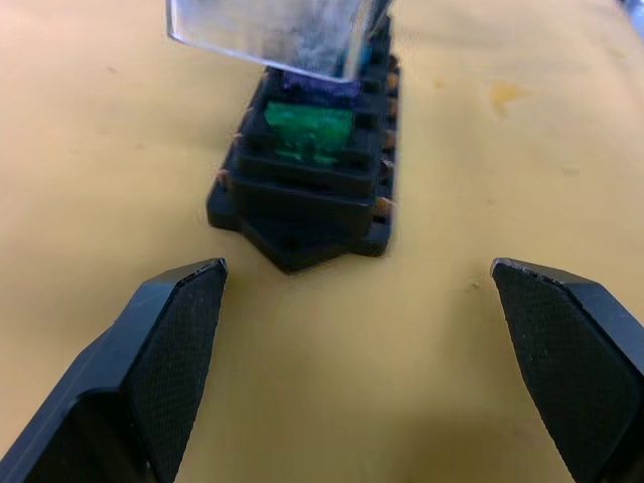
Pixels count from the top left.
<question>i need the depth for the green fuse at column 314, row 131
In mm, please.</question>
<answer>Its depth is about 100 mm.</answer>
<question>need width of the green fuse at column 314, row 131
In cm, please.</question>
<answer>I'd say 1.9 cm.</answer>
